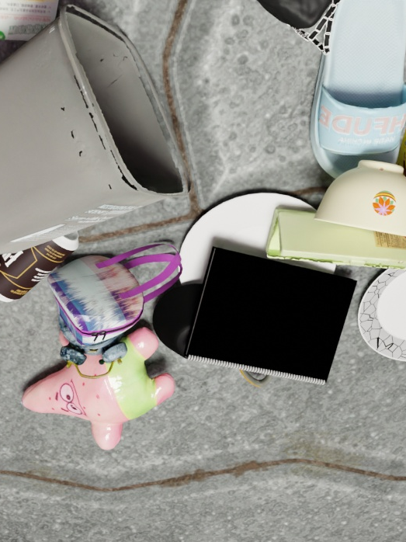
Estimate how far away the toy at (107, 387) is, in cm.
102.9
